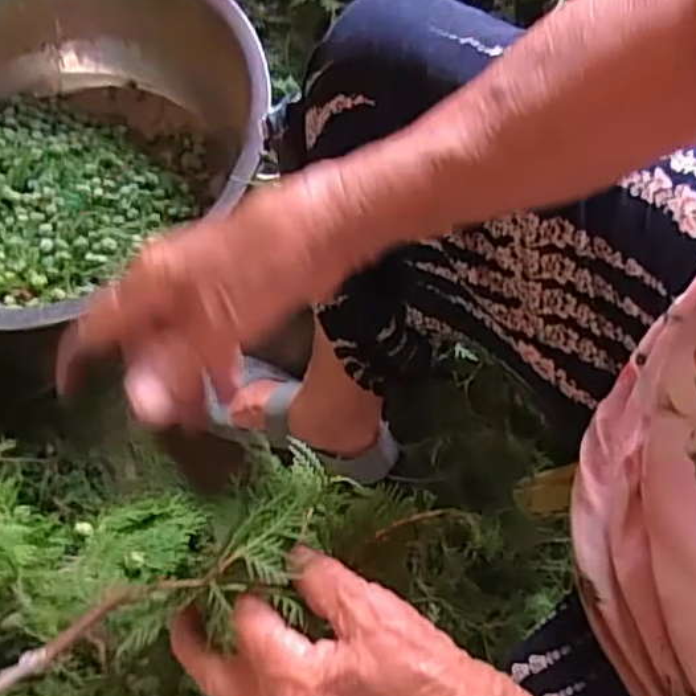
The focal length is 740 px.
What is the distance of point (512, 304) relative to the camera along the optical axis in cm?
44.8

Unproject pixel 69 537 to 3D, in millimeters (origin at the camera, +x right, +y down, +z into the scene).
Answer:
(-249, 169, 664)

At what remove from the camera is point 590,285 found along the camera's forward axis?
41.5 centimetres

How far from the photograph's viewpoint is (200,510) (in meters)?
0.74

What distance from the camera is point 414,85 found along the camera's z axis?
0.42 metres

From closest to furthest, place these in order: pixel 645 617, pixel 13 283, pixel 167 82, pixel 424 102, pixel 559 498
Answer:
pixel 645 617 < pixel 424 102 < pixel 559 498 < pixel 13 283 < pixel 167 82

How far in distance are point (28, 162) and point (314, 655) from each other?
2.365 ft

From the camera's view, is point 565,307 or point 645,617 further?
point 565,307

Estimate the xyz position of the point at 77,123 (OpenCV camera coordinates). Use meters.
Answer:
(-0.323, -0.268, 0.885)

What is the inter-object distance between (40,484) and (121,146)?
40.1cm

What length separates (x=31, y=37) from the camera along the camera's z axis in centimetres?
85.4

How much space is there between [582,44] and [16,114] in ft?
2.56

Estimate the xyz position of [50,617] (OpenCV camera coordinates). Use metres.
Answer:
(-0.246, 0.223, 0.616)

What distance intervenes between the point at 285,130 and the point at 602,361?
0.26 meters

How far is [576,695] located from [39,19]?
859mm

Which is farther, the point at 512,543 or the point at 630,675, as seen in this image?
the point at 512,543

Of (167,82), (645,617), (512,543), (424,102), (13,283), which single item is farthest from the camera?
(167,82)

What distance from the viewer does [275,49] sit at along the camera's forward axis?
864 millimetres

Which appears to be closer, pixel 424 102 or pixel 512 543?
pixel 424 102

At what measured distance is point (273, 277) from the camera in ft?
0.98

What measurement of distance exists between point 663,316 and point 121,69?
0.73m

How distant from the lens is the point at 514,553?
2.184ft

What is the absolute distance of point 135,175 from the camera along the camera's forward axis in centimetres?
83.6
